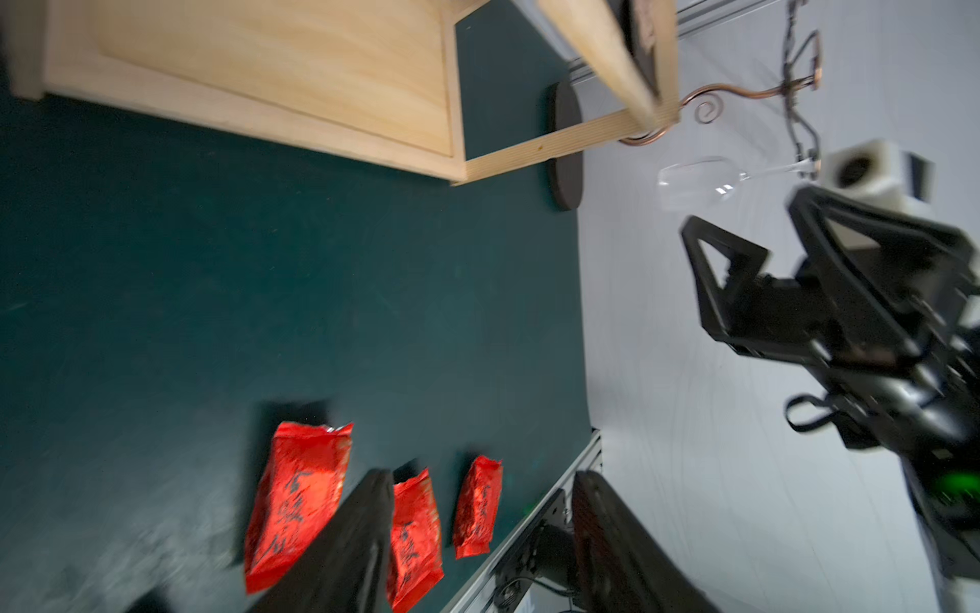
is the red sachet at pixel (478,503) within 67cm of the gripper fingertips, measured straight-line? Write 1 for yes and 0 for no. 1
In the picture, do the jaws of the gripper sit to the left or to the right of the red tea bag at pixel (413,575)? right
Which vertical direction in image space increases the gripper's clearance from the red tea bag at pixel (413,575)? up
